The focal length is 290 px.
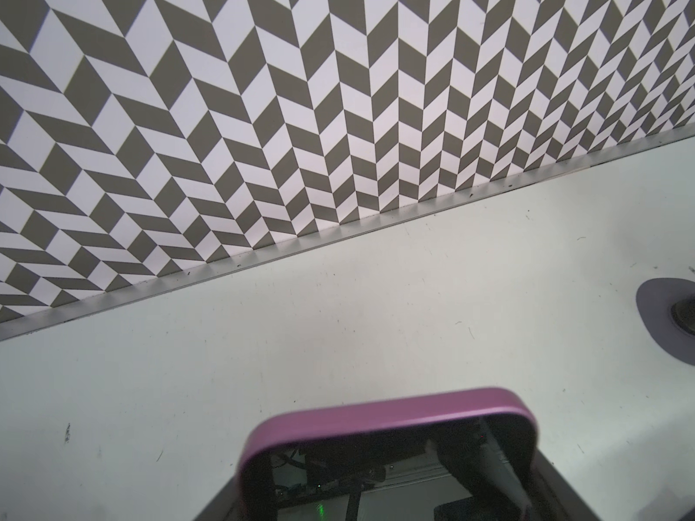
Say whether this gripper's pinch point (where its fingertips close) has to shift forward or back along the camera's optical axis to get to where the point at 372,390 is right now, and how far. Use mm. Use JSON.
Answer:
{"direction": "forward", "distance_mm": 142}

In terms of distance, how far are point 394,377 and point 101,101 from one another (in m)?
0.273

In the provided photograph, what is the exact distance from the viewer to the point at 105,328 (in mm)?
307

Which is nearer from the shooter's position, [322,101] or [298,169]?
[322,101]

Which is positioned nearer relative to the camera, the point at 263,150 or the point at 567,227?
the point at 263,150

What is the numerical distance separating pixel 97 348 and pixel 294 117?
26.6 centimetres

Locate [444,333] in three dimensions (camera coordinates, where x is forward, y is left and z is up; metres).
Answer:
(0.249, -0.089, -0.062)

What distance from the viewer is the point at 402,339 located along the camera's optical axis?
0.825 ft

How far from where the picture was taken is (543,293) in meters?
0.256

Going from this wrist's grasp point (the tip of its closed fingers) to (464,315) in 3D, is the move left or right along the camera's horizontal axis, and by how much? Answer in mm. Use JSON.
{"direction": "right", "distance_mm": 97}

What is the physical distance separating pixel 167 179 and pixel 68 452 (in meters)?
0.211

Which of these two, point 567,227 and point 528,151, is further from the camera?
point 528,151

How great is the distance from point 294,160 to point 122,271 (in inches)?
8.24

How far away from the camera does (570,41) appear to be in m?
0.262

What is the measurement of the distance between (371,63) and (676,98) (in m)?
0.412

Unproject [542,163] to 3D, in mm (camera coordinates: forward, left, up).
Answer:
(366, -261, 121)

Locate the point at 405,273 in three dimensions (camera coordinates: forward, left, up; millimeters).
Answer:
(291, -61, -14)

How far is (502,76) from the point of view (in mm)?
272

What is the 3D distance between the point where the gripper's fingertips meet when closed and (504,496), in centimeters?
3.8

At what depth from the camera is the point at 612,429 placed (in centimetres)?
18.5

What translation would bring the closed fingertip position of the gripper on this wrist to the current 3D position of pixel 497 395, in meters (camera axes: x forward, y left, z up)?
(-0.027, -0.023, 0.029)

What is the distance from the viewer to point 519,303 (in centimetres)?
25.4

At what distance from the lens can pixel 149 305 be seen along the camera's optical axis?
1.035 feet

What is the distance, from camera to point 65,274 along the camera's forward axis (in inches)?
12.50

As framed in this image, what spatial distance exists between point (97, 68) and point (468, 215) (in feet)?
1.039
